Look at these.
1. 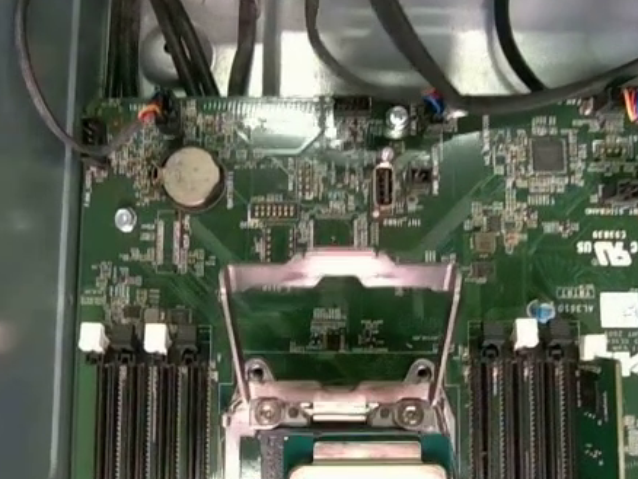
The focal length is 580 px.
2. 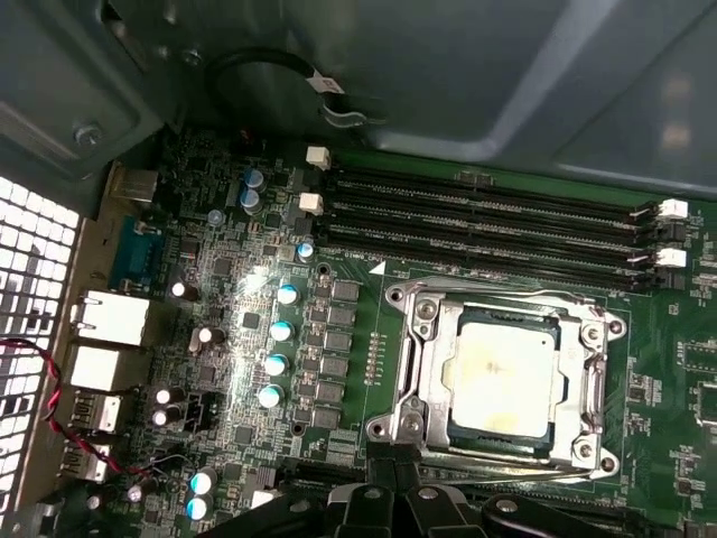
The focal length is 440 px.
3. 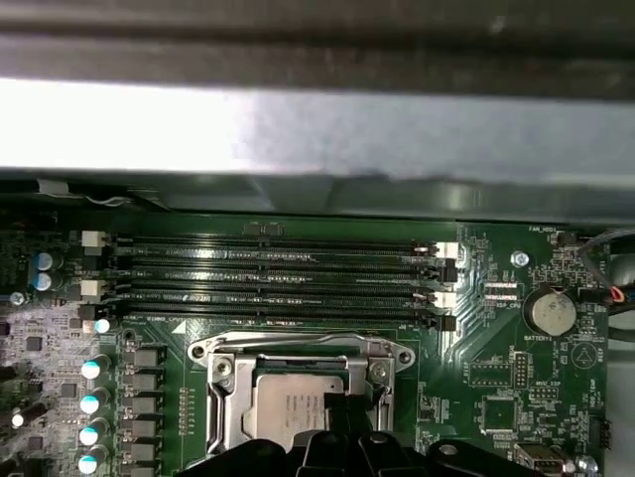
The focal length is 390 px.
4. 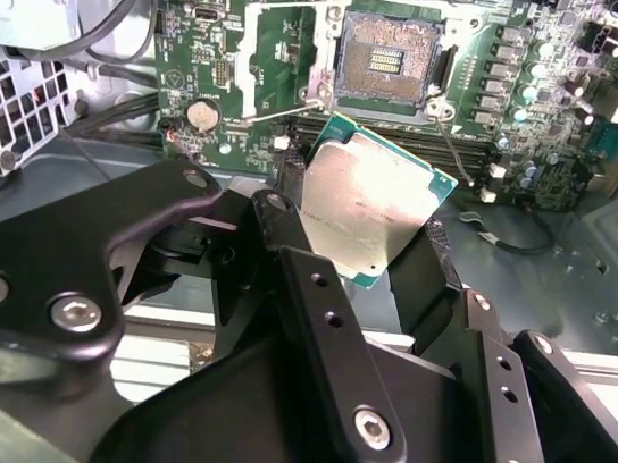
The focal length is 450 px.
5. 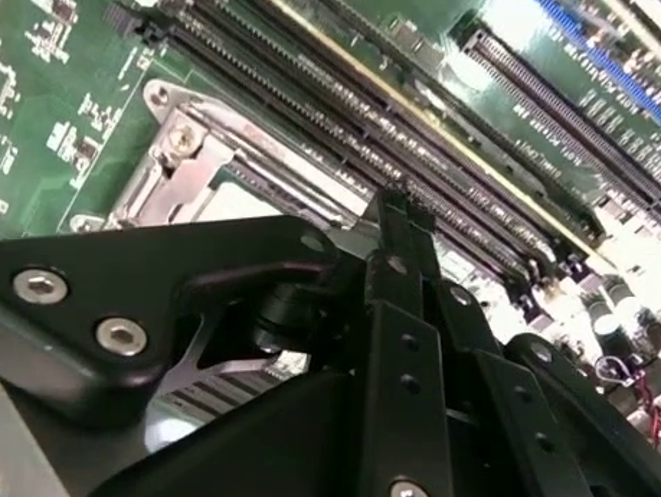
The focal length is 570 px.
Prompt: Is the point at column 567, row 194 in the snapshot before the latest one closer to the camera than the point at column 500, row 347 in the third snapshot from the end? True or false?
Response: False.

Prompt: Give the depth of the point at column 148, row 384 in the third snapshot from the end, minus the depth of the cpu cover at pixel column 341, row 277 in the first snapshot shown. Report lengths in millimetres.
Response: -26

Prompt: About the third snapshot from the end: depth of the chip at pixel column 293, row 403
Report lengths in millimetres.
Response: 171

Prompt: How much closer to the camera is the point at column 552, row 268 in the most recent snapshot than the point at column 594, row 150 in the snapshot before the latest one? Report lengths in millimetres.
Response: 118

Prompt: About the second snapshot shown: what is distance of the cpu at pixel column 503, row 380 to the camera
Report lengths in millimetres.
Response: 176

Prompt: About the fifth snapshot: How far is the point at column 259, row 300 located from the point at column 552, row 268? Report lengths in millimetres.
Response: 112

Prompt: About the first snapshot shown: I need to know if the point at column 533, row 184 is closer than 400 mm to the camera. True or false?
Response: True.

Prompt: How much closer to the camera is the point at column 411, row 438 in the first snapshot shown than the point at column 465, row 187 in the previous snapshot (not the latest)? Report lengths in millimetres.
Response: 170

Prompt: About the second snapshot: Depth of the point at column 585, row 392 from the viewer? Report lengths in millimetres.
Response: 177

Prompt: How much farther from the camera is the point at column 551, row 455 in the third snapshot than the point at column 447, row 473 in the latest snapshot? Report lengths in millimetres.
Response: 103

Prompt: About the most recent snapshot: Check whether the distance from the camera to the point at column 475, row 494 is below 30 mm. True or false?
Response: False.

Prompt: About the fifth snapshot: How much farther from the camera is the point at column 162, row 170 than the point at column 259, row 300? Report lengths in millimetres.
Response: 70

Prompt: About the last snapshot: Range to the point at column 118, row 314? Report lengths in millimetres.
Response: 75

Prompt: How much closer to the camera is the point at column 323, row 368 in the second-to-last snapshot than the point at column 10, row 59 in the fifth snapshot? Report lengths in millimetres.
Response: 99

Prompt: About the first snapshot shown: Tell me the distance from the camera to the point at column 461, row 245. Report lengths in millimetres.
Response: 196

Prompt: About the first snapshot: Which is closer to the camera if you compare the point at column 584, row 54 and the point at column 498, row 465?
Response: point at column 498, row 465

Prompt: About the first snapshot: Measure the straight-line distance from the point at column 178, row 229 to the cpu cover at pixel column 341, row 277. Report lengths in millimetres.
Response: 59

